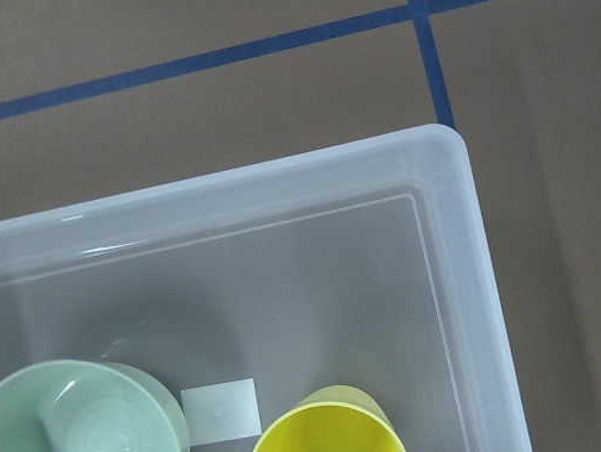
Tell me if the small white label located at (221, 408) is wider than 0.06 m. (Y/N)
N

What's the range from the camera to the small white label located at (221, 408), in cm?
33.9

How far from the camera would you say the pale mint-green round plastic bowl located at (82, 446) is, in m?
0.333

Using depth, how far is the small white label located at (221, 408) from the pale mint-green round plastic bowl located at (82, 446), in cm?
8.5

